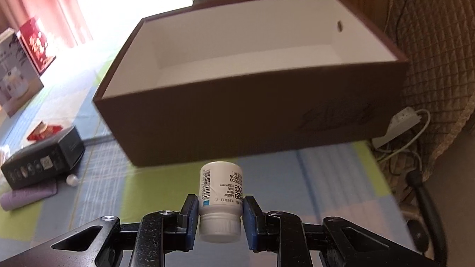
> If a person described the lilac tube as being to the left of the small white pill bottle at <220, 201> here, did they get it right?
yes
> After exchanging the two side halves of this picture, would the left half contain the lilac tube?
no
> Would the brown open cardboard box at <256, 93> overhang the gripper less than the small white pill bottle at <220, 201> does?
no
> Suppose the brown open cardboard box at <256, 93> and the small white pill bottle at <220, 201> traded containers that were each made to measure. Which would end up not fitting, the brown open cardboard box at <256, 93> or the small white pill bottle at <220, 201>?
the brown open cardboard box
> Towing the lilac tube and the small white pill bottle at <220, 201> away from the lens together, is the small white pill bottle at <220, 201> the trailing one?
yes
